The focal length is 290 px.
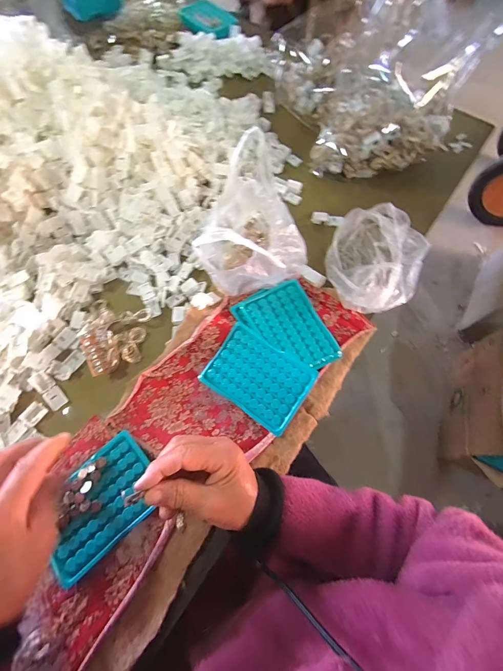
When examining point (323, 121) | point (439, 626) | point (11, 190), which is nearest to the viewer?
point (439, 626)

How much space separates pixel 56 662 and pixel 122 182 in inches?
23.00

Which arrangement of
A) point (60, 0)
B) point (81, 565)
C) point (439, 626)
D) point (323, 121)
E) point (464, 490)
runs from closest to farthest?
point (439, 626) < point (81, 565) < point (323, 121) < point (60, 0) < point (464, 490)

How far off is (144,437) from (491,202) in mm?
1764

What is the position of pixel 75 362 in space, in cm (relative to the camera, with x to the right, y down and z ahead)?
(-24.2, 3.8, 40.3)

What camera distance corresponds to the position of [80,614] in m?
0.296

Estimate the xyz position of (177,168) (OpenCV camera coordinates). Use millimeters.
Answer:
(-124, -278, 491)

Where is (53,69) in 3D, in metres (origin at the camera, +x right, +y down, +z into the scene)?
(-0.291, -0.392, 0.433)

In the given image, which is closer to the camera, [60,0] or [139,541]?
[139,541]

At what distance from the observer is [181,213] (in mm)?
481

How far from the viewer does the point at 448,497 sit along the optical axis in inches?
39.93

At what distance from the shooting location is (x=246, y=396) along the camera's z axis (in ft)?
1.242

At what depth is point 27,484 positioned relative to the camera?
24.8cm

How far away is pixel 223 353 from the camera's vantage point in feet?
1.303

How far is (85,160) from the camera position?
1.476 ft

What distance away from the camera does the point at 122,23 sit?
739 millimetres

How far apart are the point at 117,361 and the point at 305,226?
385mm

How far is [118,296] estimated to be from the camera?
44.6 cm

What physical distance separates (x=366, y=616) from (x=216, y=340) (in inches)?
12.20

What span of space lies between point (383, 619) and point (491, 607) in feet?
0.308

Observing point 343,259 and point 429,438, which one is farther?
point 429,438

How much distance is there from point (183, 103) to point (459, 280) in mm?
1306

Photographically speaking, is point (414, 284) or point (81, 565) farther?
point (414, 284)
